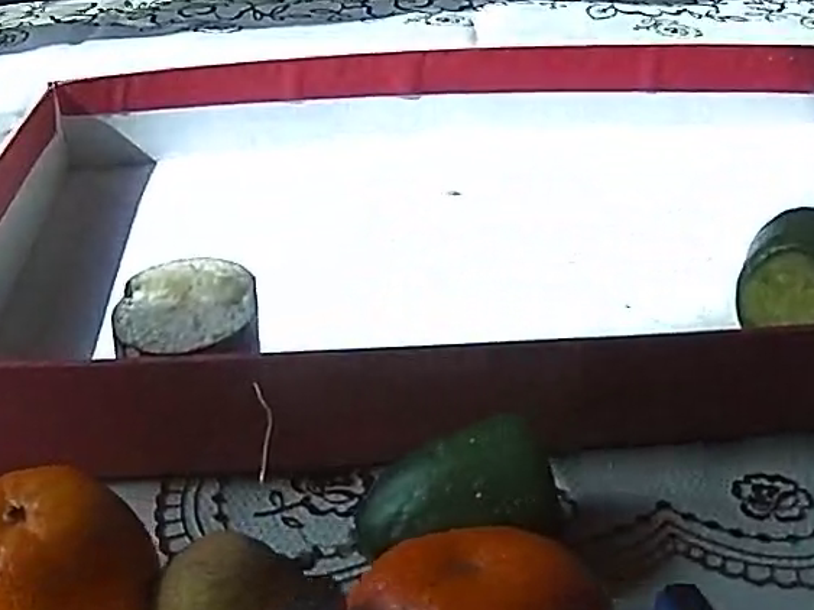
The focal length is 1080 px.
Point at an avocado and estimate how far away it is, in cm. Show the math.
Position in the image: (482, 474)
Endpoints: (363, 496), (551, 472)
Apparent size = √((551 - 363)² + (496 - 472)²) = 190 px
Actual size ≈ 3.7 cm
Distance from the camera = focal length × actual size / apparent size = 1080 × 3.7 / 190 = 21.0 cm
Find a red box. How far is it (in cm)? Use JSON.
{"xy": [610, 194], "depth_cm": 36.2}
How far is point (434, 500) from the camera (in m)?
0.199
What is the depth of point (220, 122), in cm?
37.8
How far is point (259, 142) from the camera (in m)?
0.381
